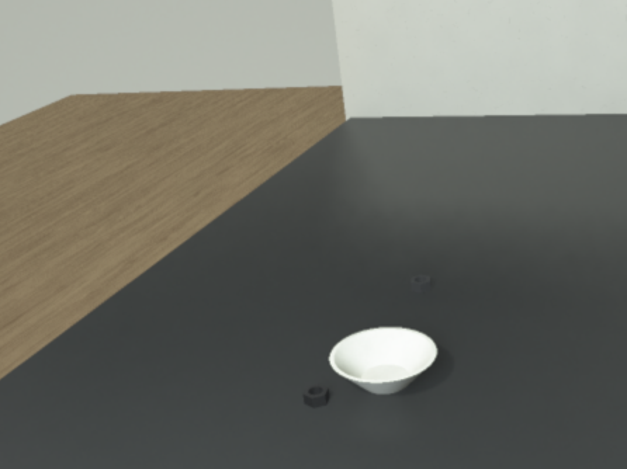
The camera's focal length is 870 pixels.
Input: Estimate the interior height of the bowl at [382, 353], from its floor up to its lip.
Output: 30mm.
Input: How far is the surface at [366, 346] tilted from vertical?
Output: 42 deg.
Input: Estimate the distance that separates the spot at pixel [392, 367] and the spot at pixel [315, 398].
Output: 106mm.
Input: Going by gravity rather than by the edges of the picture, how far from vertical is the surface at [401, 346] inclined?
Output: 42 deg.
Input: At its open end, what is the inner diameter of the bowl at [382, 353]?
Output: 109mm.
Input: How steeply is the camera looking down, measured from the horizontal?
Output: 22 deg.
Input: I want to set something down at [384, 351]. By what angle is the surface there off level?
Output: 47 deg.
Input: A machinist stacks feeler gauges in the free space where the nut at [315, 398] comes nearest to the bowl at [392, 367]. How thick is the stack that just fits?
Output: 21mm.
